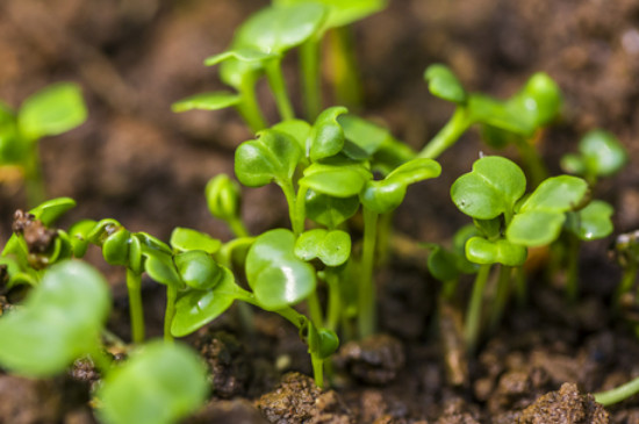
The thin stem at [367, 277] has a width of 2mm.
The object referred to as the soil particle at [302, 403] is roughly 14mm long.
The estimated width of the small pebble in soil at [373, 359] is 8mm.
The true width of the round green leaf at [278, 271] is 11mm.
A ruler laid along the small pebble in soil at [373, 359] would read about 12mm.
